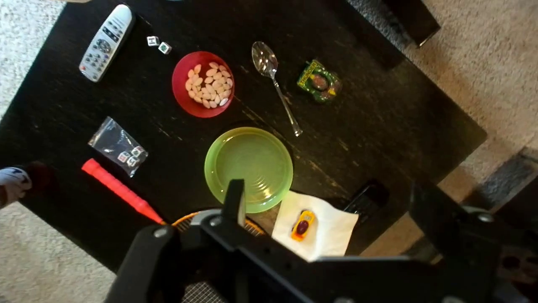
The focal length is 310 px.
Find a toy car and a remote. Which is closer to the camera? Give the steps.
Toy car: pixel (304, 225), depth ~ 68.5 cm
Remote: pixel (107, 41), depth ~ 60.8 cm
Depths: 60.8 < 68.5
Answer: remote
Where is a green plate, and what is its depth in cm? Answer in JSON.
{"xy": [248, 164], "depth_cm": 66.4}
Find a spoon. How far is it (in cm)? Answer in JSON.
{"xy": [275, 79], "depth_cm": 60.4}
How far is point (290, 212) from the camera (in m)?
0.69
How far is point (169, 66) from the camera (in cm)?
62.5
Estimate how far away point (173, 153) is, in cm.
67.4
